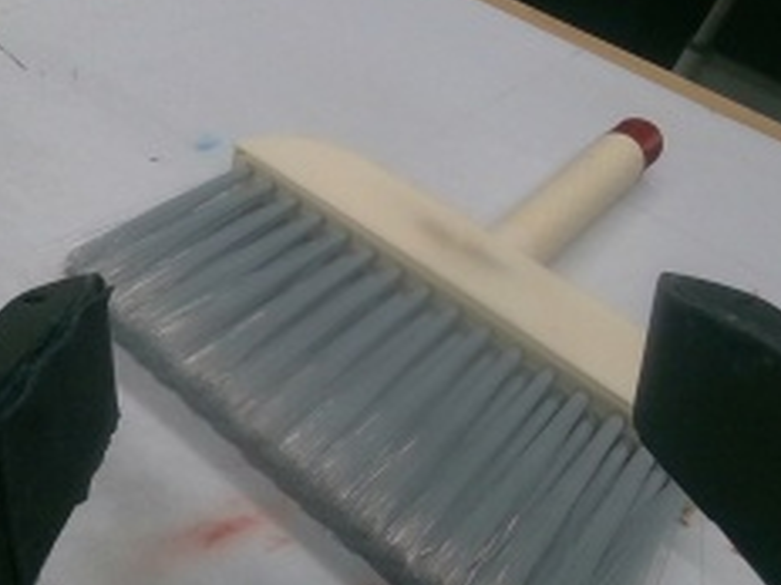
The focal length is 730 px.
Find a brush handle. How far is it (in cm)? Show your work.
Pixel: (594, 179)
Opposite edges: (564, 168), (602, 211)
Size in the image = √((602 − 564)² + (211 − 168)²) = 57 px
True size ≈ 2.0 cm
Distance from the camera = focal length × true size ÷ size in the image = 730 × 2.0 ÷ 57 = 25.6 cm
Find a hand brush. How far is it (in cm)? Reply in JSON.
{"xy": [412, 371], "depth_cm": 18.1}
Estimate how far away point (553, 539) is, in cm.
15.4
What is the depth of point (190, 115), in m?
0.27
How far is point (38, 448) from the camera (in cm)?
7.6
